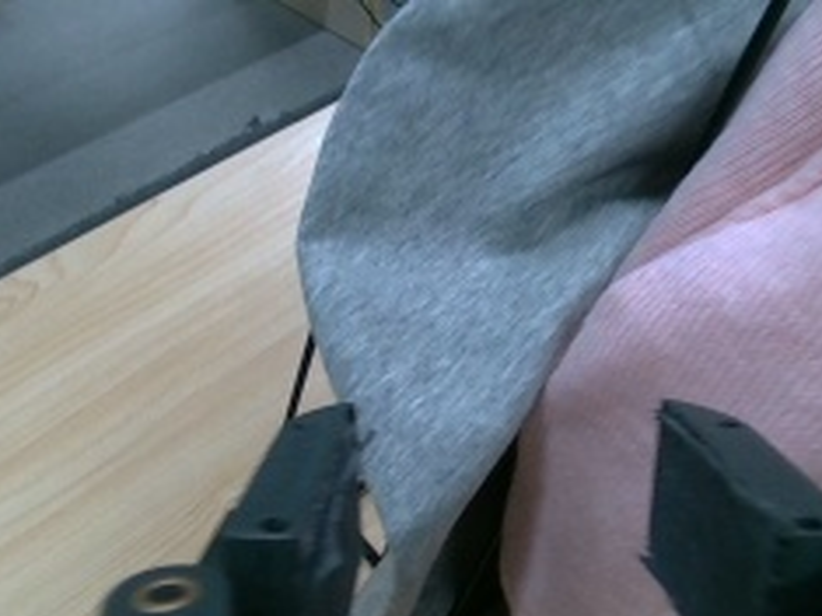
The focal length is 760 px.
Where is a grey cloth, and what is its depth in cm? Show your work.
Pixel: (526, 110)
Edges: (302, 220), (554, 358)
Size in pixels = √((554 − 302)² + (358 − 220)²) = 287 px
Actual size ≈ 5.7 cm
Depth = focal length × actual size ÷ size in pixels = 760 × 5.7 ÷ 287 = 15.1 cm
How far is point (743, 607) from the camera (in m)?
0.078
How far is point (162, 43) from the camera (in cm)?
159.5
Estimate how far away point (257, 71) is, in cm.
151.9
